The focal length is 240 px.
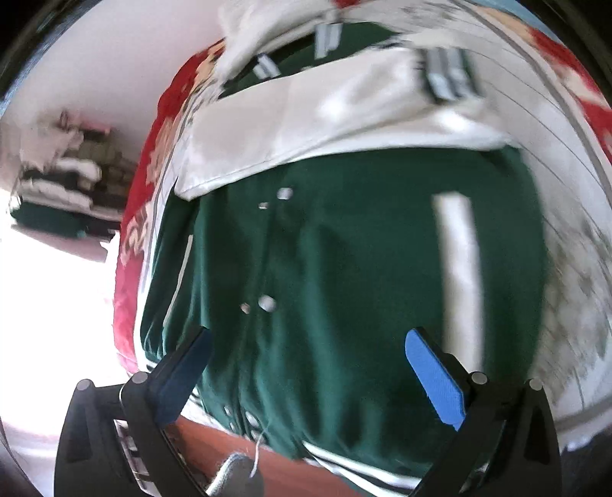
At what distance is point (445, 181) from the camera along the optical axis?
147 millimetres

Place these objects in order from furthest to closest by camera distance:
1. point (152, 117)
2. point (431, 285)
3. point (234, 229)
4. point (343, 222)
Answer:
point (152, 117) > point (234, 229) > point (343, 222) > point (431, 285)

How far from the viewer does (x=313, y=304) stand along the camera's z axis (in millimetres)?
172

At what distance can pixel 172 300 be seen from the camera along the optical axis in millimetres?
300

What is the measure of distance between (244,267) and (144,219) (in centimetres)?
45.6

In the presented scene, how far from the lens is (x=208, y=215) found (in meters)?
0.28

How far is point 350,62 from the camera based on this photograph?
8.35 inches

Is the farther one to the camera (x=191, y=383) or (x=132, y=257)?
(x=132, y=257)

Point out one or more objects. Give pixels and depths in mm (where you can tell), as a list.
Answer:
- shelf (57, 184)
- snap placket (268, 302): 200 mm
- green varsity jacket (344, 275): 166 mm

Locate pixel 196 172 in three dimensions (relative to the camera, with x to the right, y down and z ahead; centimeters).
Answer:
(-17.6, -14.0, 33.3)

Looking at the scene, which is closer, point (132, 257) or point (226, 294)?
point (226, 294)

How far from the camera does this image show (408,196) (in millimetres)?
160

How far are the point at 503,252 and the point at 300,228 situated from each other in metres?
0.16

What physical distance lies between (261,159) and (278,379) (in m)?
0.24

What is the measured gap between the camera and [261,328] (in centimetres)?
19.5

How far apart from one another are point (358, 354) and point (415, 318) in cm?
4.4

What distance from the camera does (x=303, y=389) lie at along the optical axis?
0.500 ft

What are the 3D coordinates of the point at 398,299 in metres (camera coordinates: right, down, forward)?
(0.059, 0.026, 0.139)
